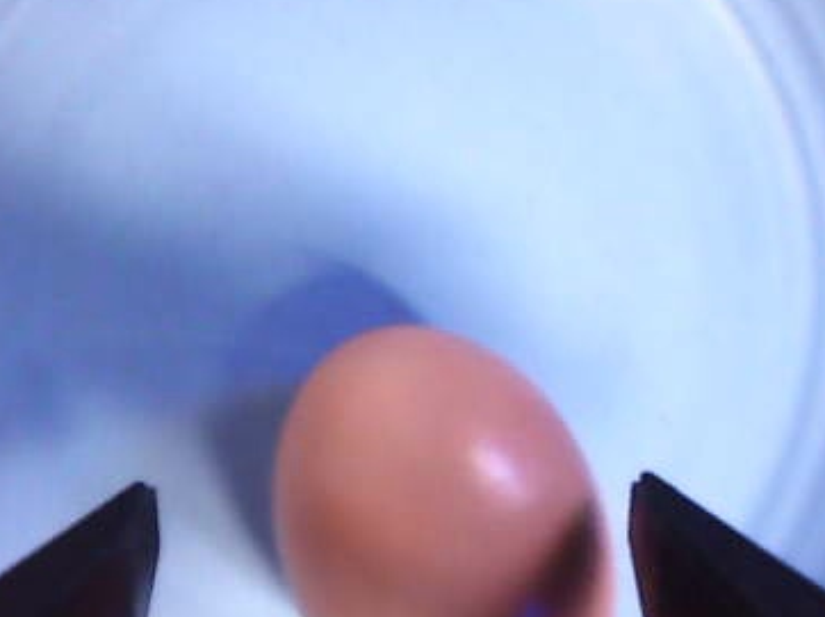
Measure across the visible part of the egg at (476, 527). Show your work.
Actual size ≈ 4.6 cm
Opposite edges: (293, 589), (593, 489)
Apparent size = √((593 − 293)² + (589 − 489)²) = 316 px
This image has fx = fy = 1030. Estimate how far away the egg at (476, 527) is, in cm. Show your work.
Distance from the camera = focal length × actual size / apparent size = 1030 × 4.6 / 316 = 15.0 cm
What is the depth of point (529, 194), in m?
0.176
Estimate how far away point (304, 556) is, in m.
0.151
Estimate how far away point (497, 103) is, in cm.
17.6
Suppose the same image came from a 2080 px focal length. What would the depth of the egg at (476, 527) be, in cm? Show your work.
Distance from the camera = focal length × actual size / apparent size = 2080 × 4.6 / 316 = 30.3 cm
